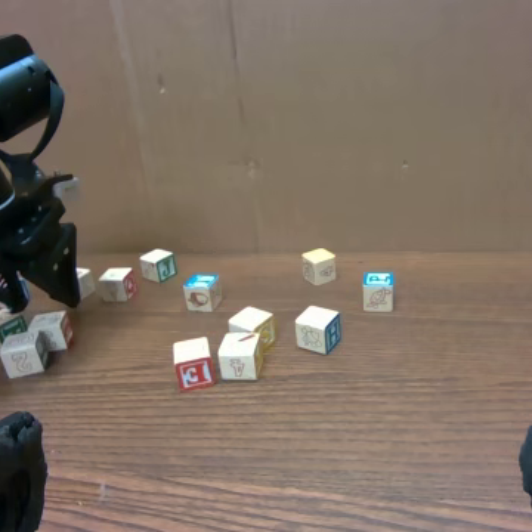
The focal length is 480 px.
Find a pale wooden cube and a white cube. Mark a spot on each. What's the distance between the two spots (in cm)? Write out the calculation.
Pale wooden cube: at (319, 319), depth: about 43.3 cm
White cube: at (241, 348), depth: about 40.2 cm
Difference across the image: about 7.0 cm
Depth difference = 43.3 - 40.2 = 3.1 cm
Straight-line distance = sqrt(difference across the image^2 + depth difference^2) = sqrt(7.0^2 + 3.1^2) = 7.7 cm
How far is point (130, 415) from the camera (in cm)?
38.0
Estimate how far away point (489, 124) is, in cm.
52.8
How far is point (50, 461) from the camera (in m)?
0.342
